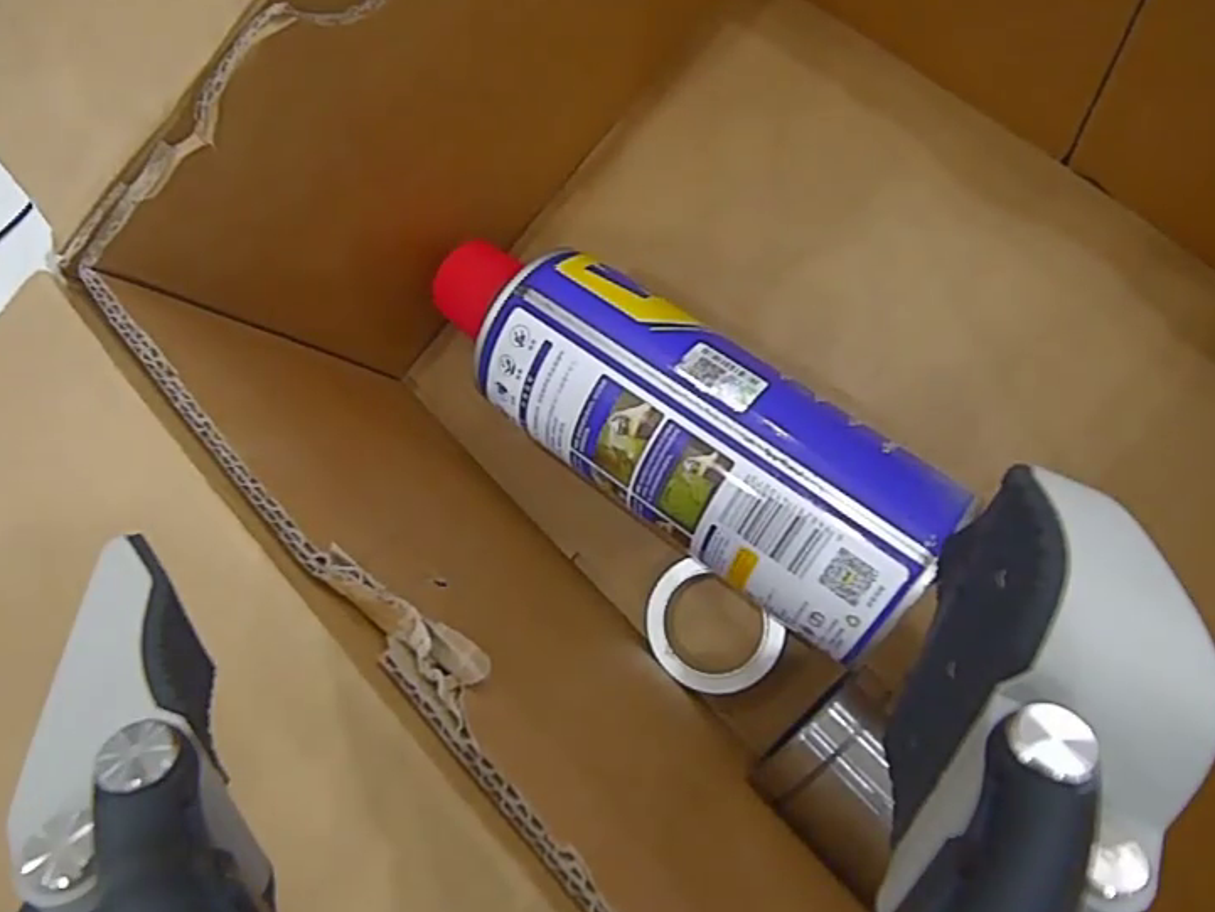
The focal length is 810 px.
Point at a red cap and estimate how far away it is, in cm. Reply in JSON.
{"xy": [474, 270], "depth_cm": 28.3}
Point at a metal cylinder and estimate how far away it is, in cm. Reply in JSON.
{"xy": [826, 777], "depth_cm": 22.9}
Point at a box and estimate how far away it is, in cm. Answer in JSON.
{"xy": [1096, 85], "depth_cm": 21.4}
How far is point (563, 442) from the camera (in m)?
0.26
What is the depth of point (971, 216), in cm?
27.2
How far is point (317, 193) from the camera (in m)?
0.24
